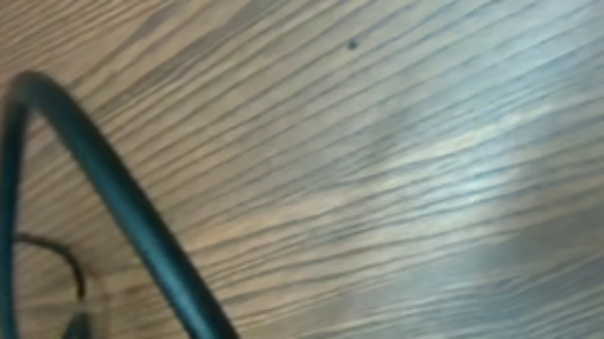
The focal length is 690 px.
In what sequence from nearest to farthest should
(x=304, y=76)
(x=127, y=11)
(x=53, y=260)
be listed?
(x=304, y=76)
(x=127, y=11)
(x=53, y=260)

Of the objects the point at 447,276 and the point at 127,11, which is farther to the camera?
the point at 127,11

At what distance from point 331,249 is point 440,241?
56 mm

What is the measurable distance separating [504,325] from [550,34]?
138 mm

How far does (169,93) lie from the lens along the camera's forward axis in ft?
1.231

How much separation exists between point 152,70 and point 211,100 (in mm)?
39

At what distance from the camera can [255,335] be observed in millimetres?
366

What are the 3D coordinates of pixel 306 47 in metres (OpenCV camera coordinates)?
(0.003, -0.061, 0.348)

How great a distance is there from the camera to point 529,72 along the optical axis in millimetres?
314

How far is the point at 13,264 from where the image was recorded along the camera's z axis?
1.365 feet

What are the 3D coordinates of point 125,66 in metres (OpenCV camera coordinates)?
(-0.096, -0.056, 0.384)

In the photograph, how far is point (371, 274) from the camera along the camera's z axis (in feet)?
1.127

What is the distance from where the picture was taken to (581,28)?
12.02 inches

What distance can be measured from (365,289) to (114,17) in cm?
20.1

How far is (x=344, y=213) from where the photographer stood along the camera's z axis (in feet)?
1.137

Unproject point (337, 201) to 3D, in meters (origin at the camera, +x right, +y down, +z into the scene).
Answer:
(0.019, 0.016, 0.347)

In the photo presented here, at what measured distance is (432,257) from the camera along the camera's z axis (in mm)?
333

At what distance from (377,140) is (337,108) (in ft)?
0.085

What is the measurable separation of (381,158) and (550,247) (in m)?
0.091

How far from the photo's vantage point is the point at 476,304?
1.072 ft

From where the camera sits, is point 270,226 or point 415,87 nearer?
point 415,87

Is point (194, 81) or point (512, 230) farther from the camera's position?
point (194, 81)

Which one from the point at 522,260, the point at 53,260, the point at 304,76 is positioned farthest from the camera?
the point at 53,260
